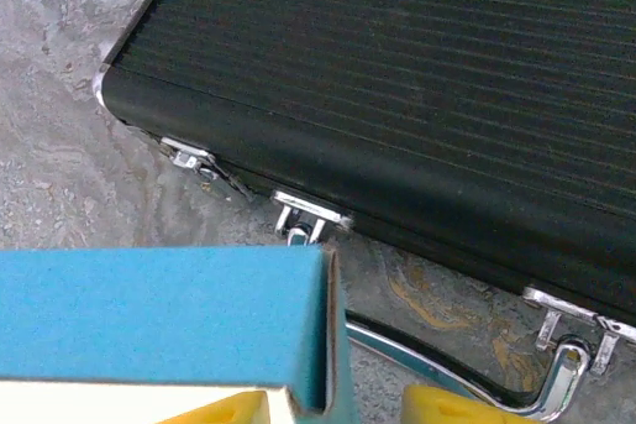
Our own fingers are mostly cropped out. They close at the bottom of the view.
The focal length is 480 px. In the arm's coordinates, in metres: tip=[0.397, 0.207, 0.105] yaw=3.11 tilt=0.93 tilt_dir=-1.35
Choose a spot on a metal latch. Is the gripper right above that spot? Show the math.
Metal latch: pixel (188, 157)
Spot straight below the gripper: (336, 412)
Offset right in the image ~ -0.068 m
Offset up in the image ~ 0.095 m
Image right, in the arm's axes = (cos(yaw), sin(yaw)) = (cos(3.11), sin(3.11)) = (-1.000, 0.032)
Image up, in the arm's axes = (-sin(yaw), cos(yaw)) = (-0.032, -1.000)
Move = offset right * image right + offset up * image up = -0.068 * (-1.000, 0.032) + 0.095 * (-0.032, -1.000) = (0.065, -0.097) m
Target = tip + move = (0.397, 0.207) + (0.065, -0.097) = (0.462, 0.110) m
Distance to move = sqrt(0.065**2 + (-0.097)**2) = 0.117 m
Lined up (within 0.02 m)? 0.117 >= 0.02, so no
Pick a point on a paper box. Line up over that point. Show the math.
Paper box: pixel (73, 349)
Spot straight below the gripper: (336, 412)
Offset right in the image ~ -0.019 m
Offset up in the image ~ 0.004 m
Image right, in the arm's axes = (cos(yaw), sin(yaw)) = (cos(3.11), sin(3.11)) = (-1.000, 0.032)
Image up, in the arm's axes = (-sin(yaw), cos(yaw)) = (-0.032, -1.000)
Move = offset right * image right + offset up * image up = -0.019 * (-1.000, 0.032) + 0.004 * (-0.032, -1.000) = (0.019, -0.005) m
Target = tip + move = (0.397, 0.207) + (0.019, -0.005) = (0.416, 0.202) m
Distance to move = sqrt(0.019**2 + (-0.005)**2) = 0.01965 m
Already lined up (within 0.02 m)? 0.01965 < 0.02, so yes
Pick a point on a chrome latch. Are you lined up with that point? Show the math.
Chrome latch: pixel (616, 330)
Spot straight below the gripper: (336, 412)
Offset right in the image ~ 0.062 m
Offset up in the image ~ 0.021 m
Image right, in the arm's axes = (cos(yaw), sin(yaw)) = (cos(3.11), sin(3.11)) = (-1.000, 0.032)
Image up, in the arm's axes = (-sin(yaw), cos(yaw)) = (-0.032, -1.000)
Move = offset right * image right + offset up * image up = 0.062 * (-1.000, 0.032) + 0.021 * (-0.032, -1.000) = (-0.063, -0.019) m
Target = tip + move = (0.397, 0.207) + (-0.063, -0.019) = (0.334, 0.188) m
Distance to move = sqrt((-0.063)**2 + (-0.019)**2) = 0.066 m
Lined up (within 0.02 m)? 0.066 >= 0.02, so no
